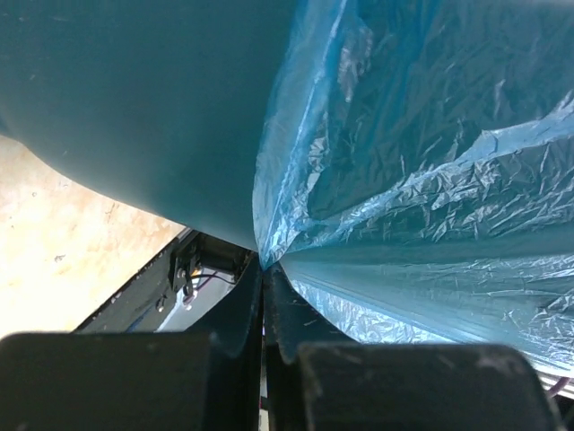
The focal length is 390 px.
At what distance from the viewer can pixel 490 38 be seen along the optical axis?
9.4 cm

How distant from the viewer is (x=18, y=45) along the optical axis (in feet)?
0.416

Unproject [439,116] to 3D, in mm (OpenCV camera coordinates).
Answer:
(39, -25, 102)

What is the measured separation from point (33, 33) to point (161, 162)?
0.195ft

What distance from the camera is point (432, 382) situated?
0.105ft

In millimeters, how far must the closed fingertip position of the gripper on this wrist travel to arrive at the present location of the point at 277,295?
46

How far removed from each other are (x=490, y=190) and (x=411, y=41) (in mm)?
44

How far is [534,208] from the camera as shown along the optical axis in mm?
103

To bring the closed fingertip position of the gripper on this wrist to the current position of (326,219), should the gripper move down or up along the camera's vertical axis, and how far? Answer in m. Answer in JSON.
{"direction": "up", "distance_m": 0.018}

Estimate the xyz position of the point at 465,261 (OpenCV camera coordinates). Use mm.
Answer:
(51, 13, 114)

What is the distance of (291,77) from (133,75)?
0.052m

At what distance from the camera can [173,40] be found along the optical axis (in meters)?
0.110

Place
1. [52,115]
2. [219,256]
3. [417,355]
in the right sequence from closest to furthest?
[417,355] < [52,115] < [219,256]

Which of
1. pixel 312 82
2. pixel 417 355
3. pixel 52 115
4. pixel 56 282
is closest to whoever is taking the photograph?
pixel 417 355

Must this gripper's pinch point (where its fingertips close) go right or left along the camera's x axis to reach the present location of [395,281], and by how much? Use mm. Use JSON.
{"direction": "right", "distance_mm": 42}

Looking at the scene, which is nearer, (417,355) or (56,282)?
(417,355)

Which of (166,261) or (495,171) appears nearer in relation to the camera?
(495,171)

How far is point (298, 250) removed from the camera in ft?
0.388

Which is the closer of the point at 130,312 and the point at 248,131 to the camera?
the point at 248,131

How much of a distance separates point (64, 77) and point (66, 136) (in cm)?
2.5

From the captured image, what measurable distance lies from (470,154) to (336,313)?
64mm

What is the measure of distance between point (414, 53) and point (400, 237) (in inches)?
1.94

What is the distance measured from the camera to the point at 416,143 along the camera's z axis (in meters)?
0.105

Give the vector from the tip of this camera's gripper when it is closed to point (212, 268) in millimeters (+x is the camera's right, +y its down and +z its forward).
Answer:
(-105, 60, 432)

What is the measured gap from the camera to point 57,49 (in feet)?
0.403

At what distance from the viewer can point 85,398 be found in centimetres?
2.9

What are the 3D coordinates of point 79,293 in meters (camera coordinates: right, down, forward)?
(-0.168, 0.063, 0.302)
